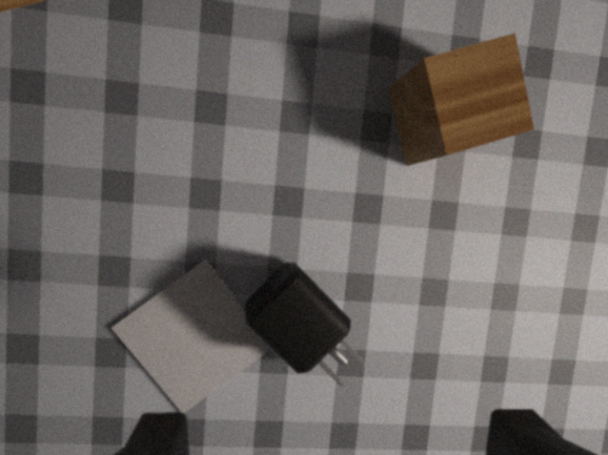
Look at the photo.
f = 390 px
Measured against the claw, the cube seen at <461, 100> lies right.
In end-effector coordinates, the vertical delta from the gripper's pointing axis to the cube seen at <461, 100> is 3.3 inches up.
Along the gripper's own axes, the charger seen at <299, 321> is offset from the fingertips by 0.2 inches left, 0.1 inches up and 2.6 inches forward.
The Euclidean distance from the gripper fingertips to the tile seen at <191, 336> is 4.1 inches.
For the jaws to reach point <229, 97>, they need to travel 1.3 inches left, 3.5 inches up and 4.1 inches forward.
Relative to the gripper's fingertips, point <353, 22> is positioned 0.8 inches right, 4.7 inches up and 4.5 inches forward.
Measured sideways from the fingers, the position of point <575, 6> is 4.9 inches right.
